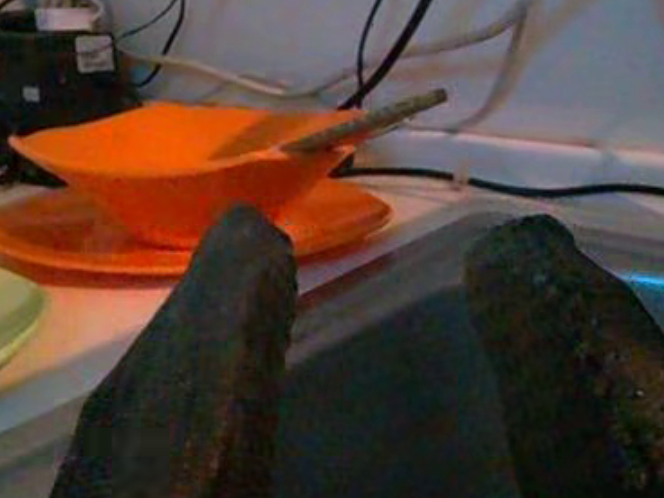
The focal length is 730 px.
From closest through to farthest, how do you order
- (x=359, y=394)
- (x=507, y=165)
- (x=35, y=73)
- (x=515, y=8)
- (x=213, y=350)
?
(x=213, y=350), (x=359, y=394), (x=515, y=8), (x=507, y=165), (x=35, y=73)

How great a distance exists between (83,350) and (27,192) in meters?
0.278

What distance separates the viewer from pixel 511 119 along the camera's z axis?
18.96 inches

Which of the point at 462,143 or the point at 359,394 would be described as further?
the point at 462,143

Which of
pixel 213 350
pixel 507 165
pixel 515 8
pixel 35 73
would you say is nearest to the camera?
pixel 213 350

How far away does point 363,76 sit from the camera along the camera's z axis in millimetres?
518

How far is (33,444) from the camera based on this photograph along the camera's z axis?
0.227 m

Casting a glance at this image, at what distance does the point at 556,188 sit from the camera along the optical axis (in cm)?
46.2

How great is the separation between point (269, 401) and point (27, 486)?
164 millimetres

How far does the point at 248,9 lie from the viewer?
1.935ft

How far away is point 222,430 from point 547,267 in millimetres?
41

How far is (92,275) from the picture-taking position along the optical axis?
360 millimetres

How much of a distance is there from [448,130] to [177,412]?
472 mm

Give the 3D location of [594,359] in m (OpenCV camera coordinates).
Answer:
(0.025, 0.010, 0.070)

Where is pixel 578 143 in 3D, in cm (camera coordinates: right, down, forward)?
(15.7, -6.8, 45.9)

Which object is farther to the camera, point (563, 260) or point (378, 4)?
point (378, 4)

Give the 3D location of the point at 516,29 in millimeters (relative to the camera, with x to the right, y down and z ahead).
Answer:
(117, -139, 449)

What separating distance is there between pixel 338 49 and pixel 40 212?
242 millimetres

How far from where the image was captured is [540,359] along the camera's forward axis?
0.079 metres

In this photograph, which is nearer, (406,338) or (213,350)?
(213,350)

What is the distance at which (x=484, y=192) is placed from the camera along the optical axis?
1.575ft

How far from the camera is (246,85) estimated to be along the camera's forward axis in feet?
1.974

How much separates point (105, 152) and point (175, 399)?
0.402m
